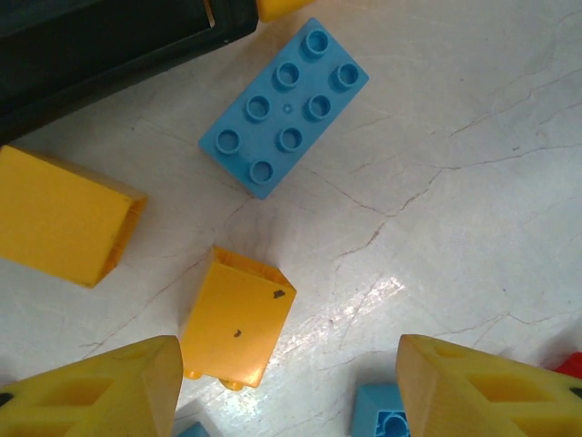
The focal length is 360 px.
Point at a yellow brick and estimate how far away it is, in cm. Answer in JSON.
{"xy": [238, 319], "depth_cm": 12.3}
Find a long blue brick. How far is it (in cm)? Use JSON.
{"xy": [284, 108], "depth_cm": 13.1}
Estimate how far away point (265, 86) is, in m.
0.129
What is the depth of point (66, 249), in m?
0.109
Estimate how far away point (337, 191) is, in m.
0.159
